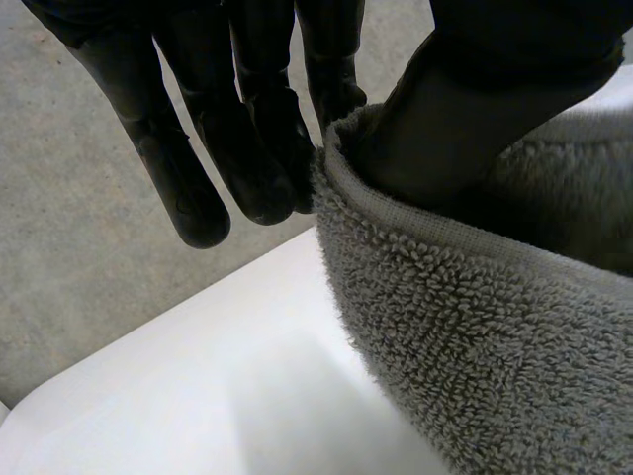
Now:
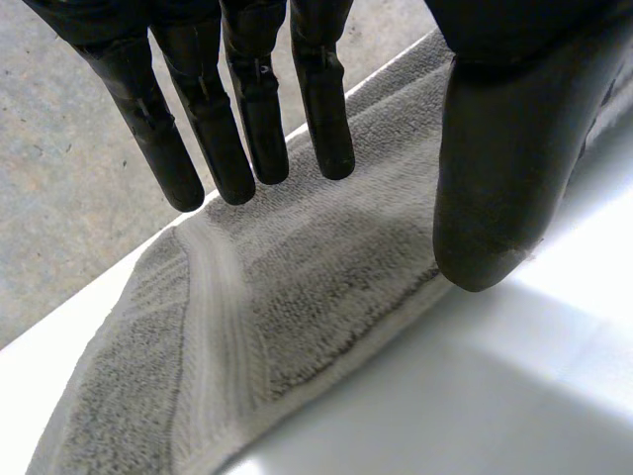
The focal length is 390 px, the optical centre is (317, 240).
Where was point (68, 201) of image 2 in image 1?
[141, 254]
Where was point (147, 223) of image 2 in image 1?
[201, 278]
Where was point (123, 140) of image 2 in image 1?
hidden
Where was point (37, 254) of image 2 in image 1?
[109, 295]
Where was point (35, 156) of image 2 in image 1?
[122, 216]
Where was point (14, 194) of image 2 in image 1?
[101, 245]
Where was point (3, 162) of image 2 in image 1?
[97, 219]
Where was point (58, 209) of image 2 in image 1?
[132, 260]
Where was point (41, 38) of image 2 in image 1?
hidden
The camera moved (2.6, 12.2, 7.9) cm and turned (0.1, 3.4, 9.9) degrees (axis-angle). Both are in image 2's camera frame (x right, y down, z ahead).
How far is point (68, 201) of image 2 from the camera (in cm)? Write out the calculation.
Same point in image 1: (141, 254)
Lens distortion: small
Corrected for the turn = (141, 254) rotated by (-0.1, -3.4, -9.9) degrees = (118, 288)
Shift in y = 288 - 201 = 87 px
Pixels from centre = 288 - 240 = 48 px
Depth = (focal length × move down - pixels from centre × move ahead) / shift = (390 × 12.2 - 48 × 7.9) / 87 = (4758 - 379.2) / 87 = 4378.8 / 87 = 50.3 cm
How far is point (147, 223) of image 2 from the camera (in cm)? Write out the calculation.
Same point in image 1: (201, 278)
Lens distortion: small
Corrected for the turn = (201, 278) rotated by (-0.1, -3.4, -9.9) degrees = (184, 301)
Shift in y = 301 - 223 = 78 px
Pixels from centre = 301 - 240 = 61 px
Depth = (focal length × move down - pixels from centre × move ahead) / shift = (390 × 12.2 - 61 × 7.9) / 78 = (4758 - 481.9) / 78 = 4276.1 / 78 = 54.8 cm
